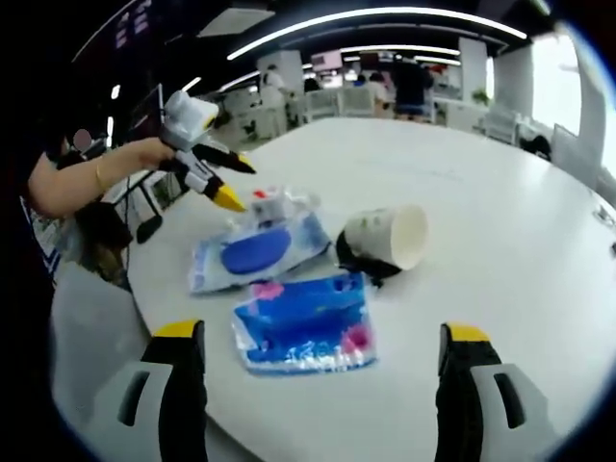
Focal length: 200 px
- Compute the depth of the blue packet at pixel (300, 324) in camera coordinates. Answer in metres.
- Approximately 0.182 metres.
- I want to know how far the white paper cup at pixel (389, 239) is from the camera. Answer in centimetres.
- Approximately 18.2 centimetres.
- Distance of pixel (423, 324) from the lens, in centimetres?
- Approximately 17.5 centimetres.
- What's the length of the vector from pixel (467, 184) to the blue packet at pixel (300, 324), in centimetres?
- Approximately 43.6 centimetres.
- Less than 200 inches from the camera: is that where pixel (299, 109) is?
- Yes.
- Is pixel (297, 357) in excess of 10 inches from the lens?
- No.
